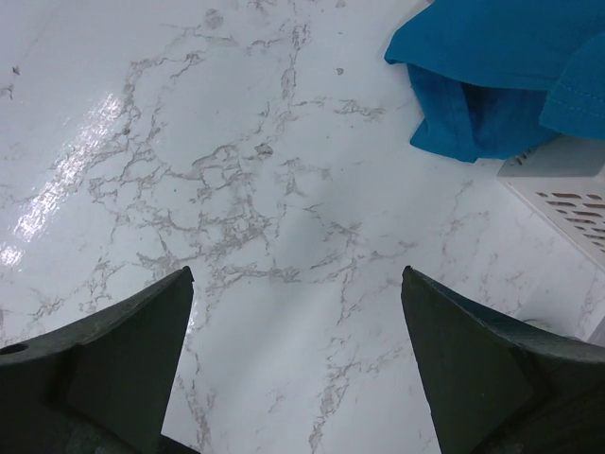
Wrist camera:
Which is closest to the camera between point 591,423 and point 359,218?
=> point 591,423
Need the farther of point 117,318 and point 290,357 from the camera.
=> point 290,357
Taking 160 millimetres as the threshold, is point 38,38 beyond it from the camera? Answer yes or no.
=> yes
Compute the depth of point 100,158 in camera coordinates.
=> ~255 millimetres
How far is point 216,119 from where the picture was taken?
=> ~266 millimetres
